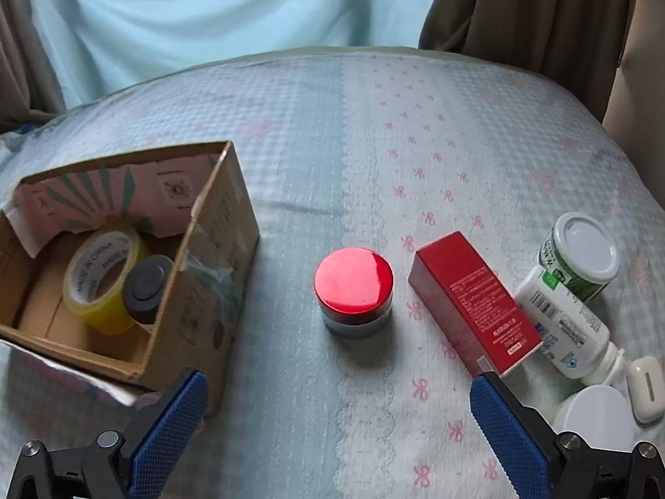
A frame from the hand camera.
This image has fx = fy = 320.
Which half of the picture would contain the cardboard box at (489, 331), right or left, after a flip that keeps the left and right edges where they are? right
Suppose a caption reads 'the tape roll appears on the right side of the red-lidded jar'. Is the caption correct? no
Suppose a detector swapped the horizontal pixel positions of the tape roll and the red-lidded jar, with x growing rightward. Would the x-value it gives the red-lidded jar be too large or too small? too small
